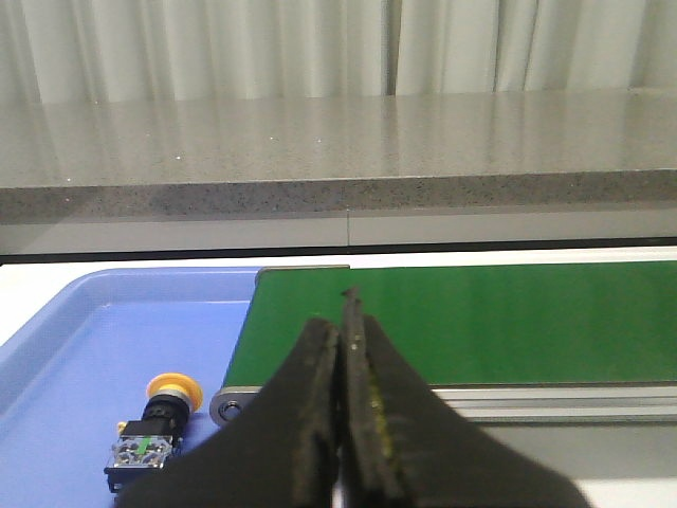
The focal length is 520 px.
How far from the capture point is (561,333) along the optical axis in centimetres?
34.3

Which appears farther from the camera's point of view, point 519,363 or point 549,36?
point 549,36

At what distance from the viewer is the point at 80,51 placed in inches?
43.55

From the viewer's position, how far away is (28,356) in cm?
42.0

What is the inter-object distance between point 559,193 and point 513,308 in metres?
0.262

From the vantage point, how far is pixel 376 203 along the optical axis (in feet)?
1.968

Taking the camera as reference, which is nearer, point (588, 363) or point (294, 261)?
point (588, 363)

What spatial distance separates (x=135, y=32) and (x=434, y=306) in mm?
982

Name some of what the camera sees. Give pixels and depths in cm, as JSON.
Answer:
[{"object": "green conveyor belt", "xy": [465, 318], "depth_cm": 36.6}, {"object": "button", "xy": [156, 423], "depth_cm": 33.6}, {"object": "blue tray", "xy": [63, 349], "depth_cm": 45.8}]

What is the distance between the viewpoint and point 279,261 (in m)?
0.614

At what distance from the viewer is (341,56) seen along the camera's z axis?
110.3 centimetres

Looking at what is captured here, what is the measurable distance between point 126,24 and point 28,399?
2.964ft

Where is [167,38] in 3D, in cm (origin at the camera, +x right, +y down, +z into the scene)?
(-35.9, -40.1, 109.3)

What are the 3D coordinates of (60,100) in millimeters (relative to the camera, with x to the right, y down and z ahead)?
(-611, -286, 1148)

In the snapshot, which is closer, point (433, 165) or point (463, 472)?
point (463, 472)

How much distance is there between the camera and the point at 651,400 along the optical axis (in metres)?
0.300

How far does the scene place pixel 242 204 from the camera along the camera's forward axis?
23.66 inches

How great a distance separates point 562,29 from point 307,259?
82.1 cm
